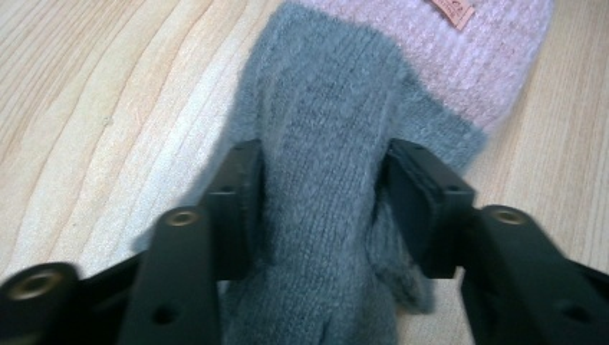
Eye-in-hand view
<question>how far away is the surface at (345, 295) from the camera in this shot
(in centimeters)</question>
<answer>approximately 8.3 cm</answer>
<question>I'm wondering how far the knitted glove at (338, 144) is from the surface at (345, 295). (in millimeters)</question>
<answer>approximately 43 mm</answer>
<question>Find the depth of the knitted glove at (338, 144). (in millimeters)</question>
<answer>approximately 94 mm</answer>
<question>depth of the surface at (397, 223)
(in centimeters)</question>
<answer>approximately 9.2 cm</answer>
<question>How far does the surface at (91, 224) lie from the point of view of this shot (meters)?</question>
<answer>approximately 0.111 m</answer>
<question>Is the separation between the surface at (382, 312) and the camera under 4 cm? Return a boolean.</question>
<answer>false</answer>
